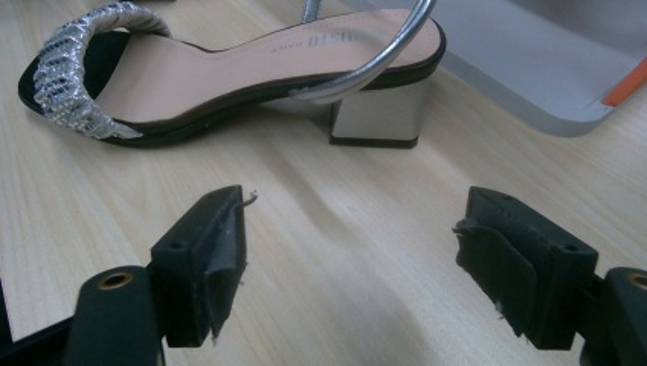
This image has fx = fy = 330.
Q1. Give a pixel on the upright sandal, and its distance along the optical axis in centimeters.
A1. [251, 69], 17.1 cm

